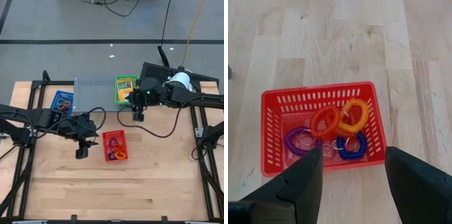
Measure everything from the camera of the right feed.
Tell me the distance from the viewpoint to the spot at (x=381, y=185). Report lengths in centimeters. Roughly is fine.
31 centimeters.
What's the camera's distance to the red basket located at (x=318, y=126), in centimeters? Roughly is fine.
33 centimeters.
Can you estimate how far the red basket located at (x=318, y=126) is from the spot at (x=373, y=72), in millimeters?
137 millimeters.
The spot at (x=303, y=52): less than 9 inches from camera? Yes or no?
No.
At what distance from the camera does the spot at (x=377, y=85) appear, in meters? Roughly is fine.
0.37 meters.
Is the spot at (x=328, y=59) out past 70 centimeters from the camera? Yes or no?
No.
